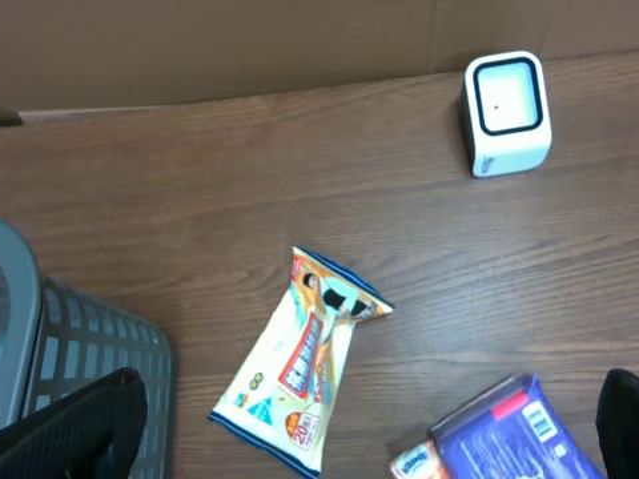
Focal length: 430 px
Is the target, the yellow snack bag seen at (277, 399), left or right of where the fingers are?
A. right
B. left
B.
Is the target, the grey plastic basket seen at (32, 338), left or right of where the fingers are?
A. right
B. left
B.
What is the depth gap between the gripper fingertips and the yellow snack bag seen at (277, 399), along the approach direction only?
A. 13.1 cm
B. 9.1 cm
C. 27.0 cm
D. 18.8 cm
C.
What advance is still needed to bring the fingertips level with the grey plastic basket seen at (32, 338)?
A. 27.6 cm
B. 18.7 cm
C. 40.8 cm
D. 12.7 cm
D.
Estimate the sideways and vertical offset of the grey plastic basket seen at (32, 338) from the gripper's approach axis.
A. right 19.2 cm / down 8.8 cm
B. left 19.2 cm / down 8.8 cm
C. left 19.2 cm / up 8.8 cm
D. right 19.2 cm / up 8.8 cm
B.
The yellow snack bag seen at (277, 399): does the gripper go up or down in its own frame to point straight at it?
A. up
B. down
B.
